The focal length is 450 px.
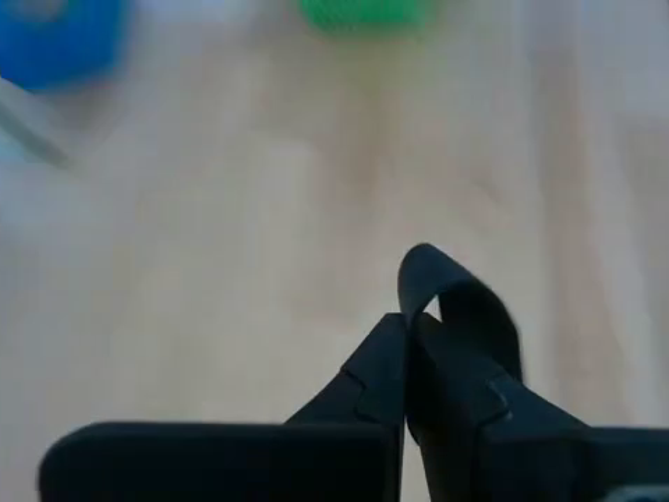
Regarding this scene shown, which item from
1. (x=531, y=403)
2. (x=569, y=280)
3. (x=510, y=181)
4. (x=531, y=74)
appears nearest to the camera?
(x=531, y=403)

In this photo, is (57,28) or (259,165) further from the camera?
(57,28)

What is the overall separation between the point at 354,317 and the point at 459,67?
191 mm

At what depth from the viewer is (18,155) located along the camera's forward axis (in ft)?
1.217

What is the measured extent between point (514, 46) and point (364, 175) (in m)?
0.143

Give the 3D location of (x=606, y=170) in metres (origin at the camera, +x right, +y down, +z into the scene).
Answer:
(0.156, -0.046, 0.248)

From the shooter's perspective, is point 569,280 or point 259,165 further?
point 259,165

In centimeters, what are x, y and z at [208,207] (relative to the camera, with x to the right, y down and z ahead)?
(-8.2, -2.9, 30.2)

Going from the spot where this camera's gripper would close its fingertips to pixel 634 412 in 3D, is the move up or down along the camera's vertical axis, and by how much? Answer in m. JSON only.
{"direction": "down", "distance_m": 0.052}

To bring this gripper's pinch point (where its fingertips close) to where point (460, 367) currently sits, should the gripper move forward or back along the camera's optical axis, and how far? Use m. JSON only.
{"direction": "back", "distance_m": 0.034}

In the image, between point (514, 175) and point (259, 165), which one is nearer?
point (514, 175)

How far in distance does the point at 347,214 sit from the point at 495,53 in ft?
0.519

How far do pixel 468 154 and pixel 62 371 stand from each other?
274 millimetres

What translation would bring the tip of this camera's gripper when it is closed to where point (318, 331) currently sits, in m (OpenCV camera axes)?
(-0.025, 0.023, 0.136)

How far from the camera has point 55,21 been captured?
36.5cm

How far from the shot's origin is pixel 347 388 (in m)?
0.068

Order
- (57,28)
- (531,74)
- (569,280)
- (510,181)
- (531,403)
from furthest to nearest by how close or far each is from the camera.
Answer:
1. (57,28)
2. (531,74)
3. (510,181)
4. (569,280)
5. (531,403)

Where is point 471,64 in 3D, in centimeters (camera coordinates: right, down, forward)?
(9.6, -12.9, 30.7)

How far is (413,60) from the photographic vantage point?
0.321 metres

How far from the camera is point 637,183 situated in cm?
24.0

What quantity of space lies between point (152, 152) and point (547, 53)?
28.7cm

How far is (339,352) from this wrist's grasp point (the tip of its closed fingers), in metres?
0.133

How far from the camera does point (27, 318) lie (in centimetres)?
29.4

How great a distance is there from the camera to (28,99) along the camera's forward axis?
0.405m

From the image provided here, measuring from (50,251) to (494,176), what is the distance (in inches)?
11.62

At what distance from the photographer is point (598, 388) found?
0.199 metres

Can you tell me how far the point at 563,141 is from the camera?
0.862 feet
